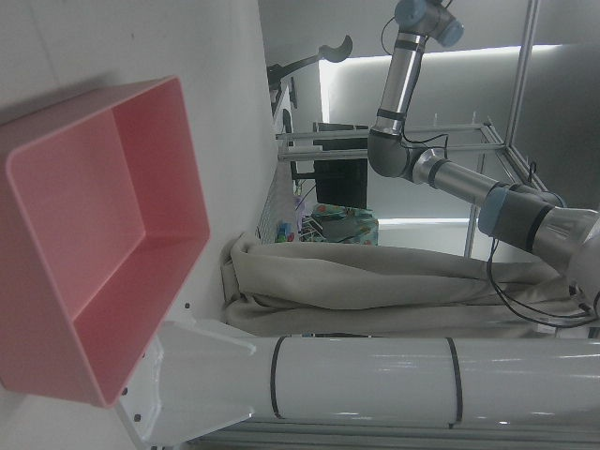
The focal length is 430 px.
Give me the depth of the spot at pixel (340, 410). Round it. About 63 centimetres.
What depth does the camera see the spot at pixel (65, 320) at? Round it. About 33 centimetres.
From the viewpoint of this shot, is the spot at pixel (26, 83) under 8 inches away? No.
